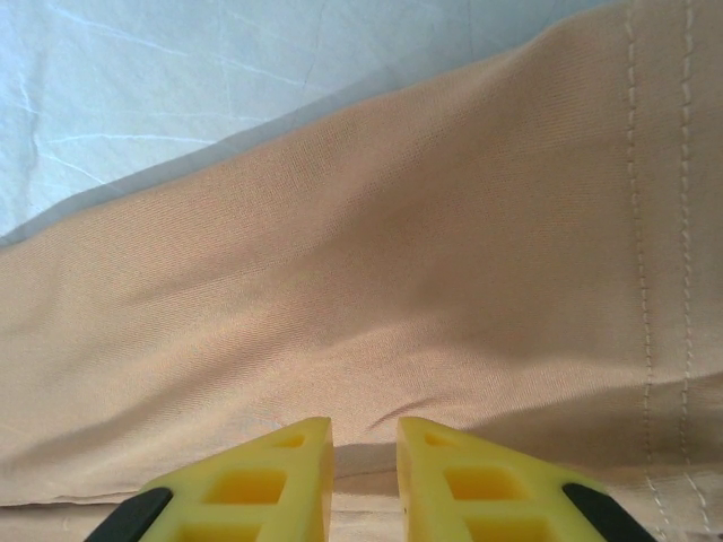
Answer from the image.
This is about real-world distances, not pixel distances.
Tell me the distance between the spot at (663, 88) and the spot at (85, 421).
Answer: 21cm
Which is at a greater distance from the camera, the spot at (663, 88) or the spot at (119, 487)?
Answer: The spot at (119, 487)
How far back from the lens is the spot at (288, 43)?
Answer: 9cm
